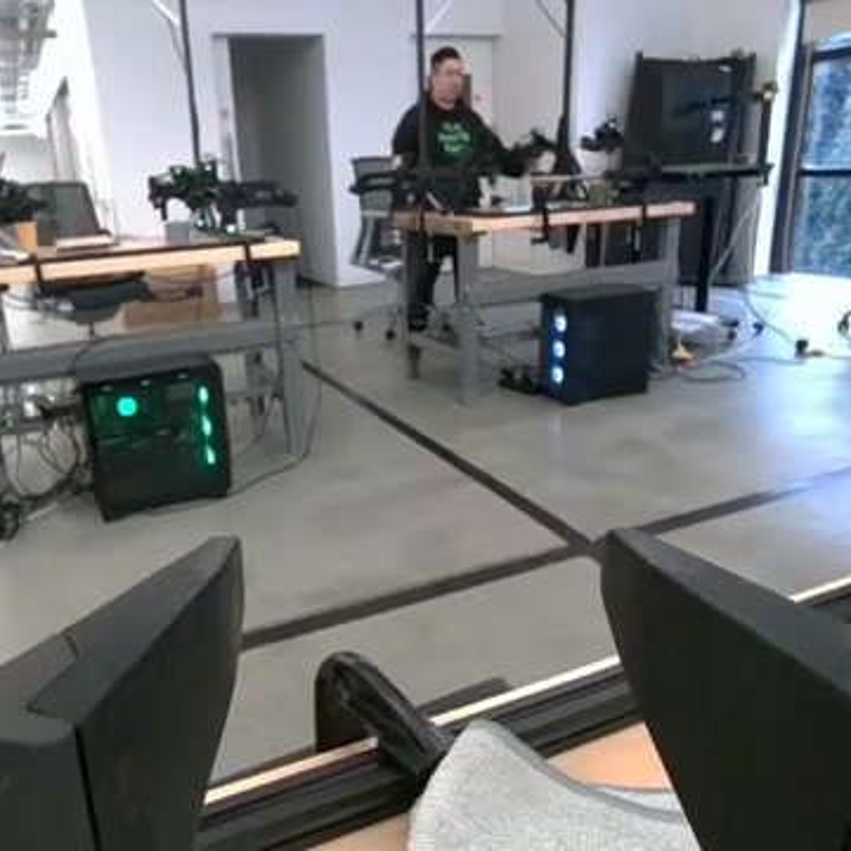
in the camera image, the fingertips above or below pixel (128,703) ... above
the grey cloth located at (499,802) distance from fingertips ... 0.216m
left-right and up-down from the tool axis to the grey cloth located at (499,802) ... right by 0.046m and down by 0.171m
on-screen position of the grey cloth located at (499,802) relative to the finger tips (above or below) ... below
